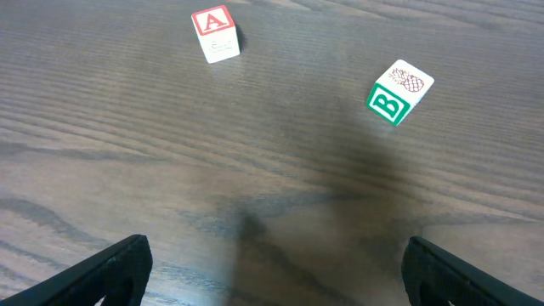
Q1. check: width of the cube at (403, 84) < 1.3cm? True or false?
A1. false

